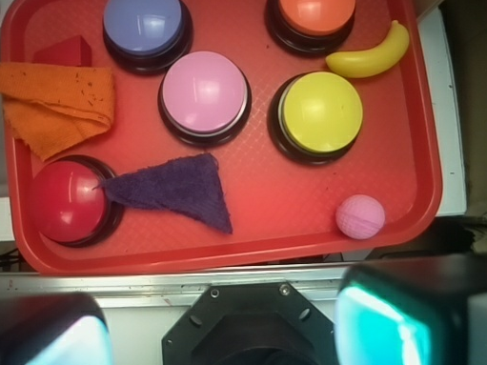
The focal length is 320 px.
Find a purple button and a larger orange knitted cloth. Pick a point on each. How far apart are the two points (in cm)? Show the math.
Purple button: at (142, 15), depth ≈ 26.9 cm
Larger orange knitted cloth: at (57, 106), depth ≈ 26.8 cm
Offset in the image plane ≈ 10.9 cm
Depth offset = 26.9 − 26.8 = 0.1 cm
Distance = √(offset in the image plane² + depth offset²) = √(10.9² + 0.1²) = 10.9 cm
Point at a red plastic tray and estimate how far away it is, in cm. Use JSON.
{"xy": [282, 201], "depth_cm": 30.3}
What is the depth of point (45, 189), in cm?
26.5
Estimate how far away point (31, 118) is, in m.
0.272
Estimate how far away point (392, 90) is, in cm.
31.4
